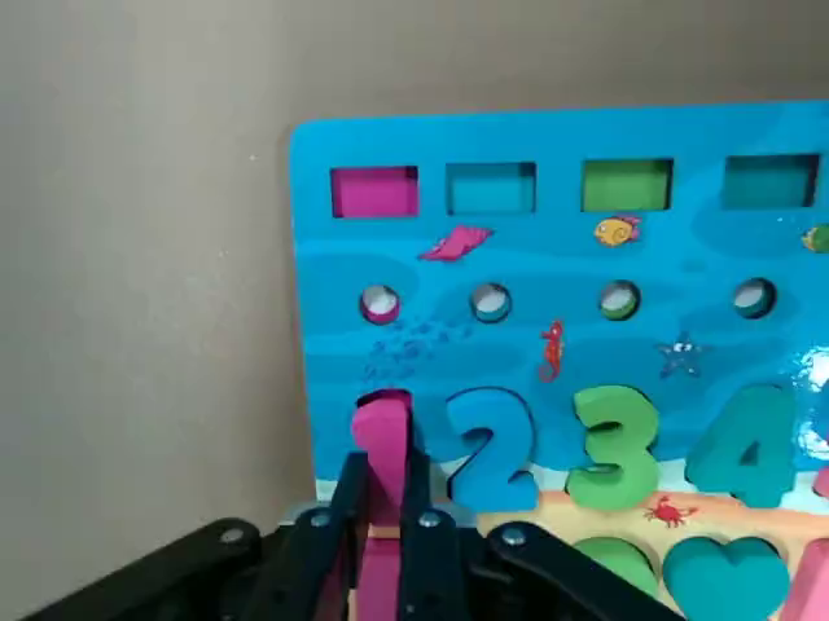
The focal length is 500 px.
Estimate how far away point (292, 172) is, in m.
0.139
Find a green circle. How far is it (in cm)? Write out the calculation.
Pixel: (619, 560)
Edges: (591, 538), (657, 581)
Span in the image = √((657 - 591)² + (581 - 538)²) = 79 px
Physical span ≈ 2.6 cm
Distance = focal length × physical span / span in the image = 500 × 2.6 / 79 = 16.5 cm
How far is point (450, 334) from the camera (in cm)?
14.7
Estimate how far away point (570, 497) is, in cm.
15.6
